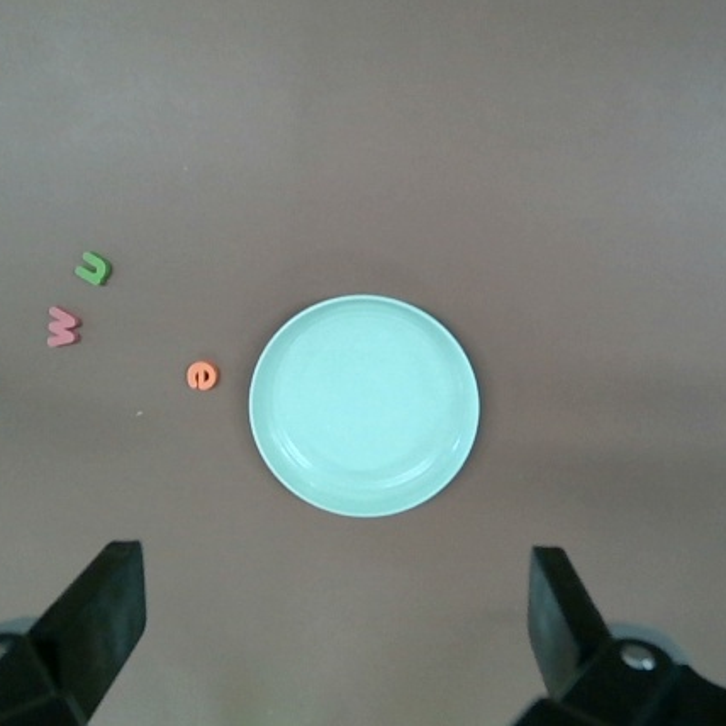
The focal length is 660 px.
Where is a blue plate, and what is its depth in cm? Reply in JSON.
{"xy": [365, 396], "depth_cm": 58.5}
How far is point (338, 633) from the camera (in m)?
0.629
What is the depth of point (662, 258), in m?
0.562
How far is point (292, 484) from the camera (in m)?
0.583
